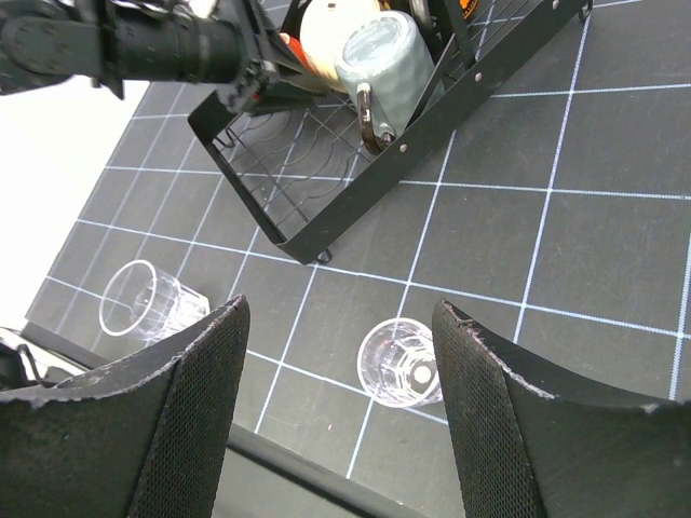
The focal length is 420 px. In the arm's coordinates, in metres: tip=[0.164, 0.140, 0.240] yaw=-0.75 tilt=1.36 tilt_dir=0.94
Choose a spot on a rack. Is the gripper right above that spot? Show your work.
Rack: pixel (300, 169)
Where the gripper would land: (478, 395)
Gap right in the picture ≈ -0.180 m
Gap up in the picture ≈ 0.279 m
Picture right, in the arm's axes = (cos(yaw), sin(yaw)) = (cos(-0.75), sin(-0.75)) = (0.732, -0.682)
Picture up, in the arm's axes = (-sin(yaw), cos(yaw)) = (0.682, 0.732)
Move = gap right × picture right + gap up × picture up = -0.180 × (0.732, -0.682) + 0.279 × (0.682, 0.732) = (0.059, 0.327) m
Goal = tip + move = (0.164, 0.140) + (0.059, 0.327) = (0.223, 0.467) m
Length of the move = √(0.059² + 0.327²) = 0.332 m
Lined up (within 0.02 m)? 0.332 ≥ 0.02, so no
